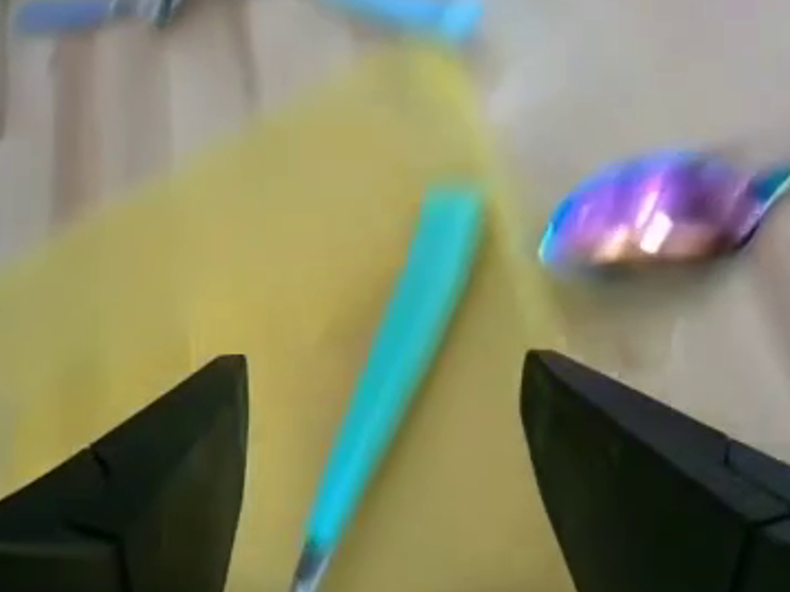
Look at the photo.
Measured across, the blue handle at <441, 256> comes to 1.7 cm.
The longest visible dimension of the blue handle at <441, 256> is 11.6 cm.
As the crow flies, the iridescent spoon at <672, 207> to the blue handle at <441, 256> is 6.5 cm.
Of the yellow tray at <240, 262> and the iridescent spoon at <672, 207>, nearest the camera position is the iridescent spoon.
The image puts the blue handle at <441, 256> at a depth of 21.4 cm.
